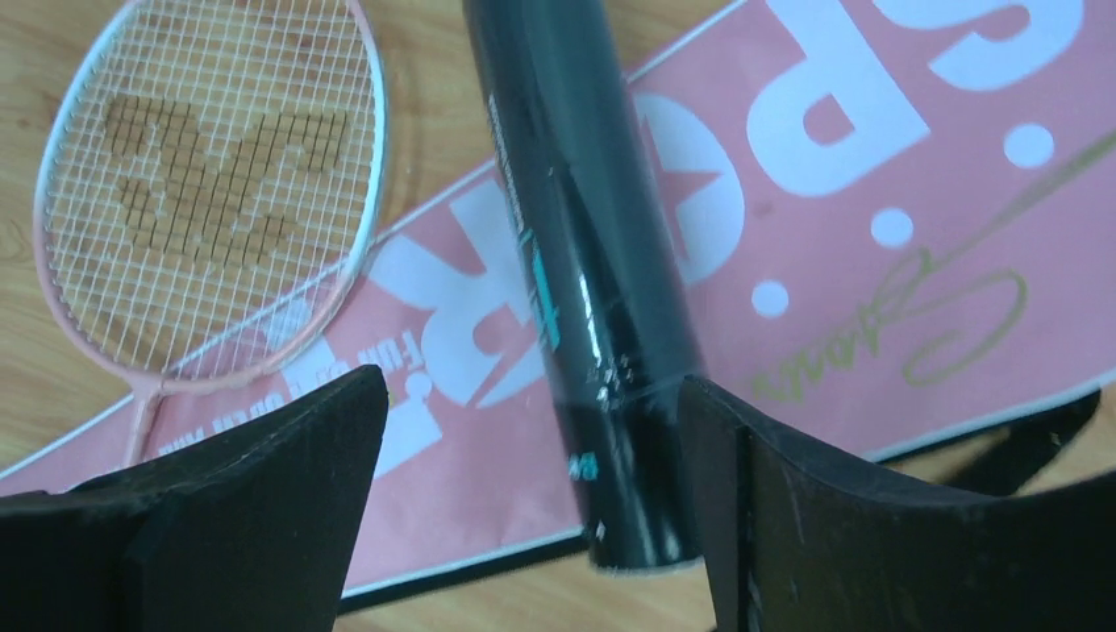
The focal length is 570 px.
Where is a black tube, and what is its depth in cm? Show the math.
Location: (583, 200)
Endpoints: (530, 292), (673, 259)
Size in pixels = sqrt((673 - 530)^2 + (292 - 259)^2) = 147 px
Actual size ≈ 5.9 cm
Depth = focal length * actual size / size in pixels = 570 * 5.9 / 147 = 22.9 cm
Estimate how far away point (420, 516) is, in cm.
27.4
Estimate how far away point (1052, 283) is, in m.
0.25
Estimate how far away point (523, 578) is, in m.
0.28
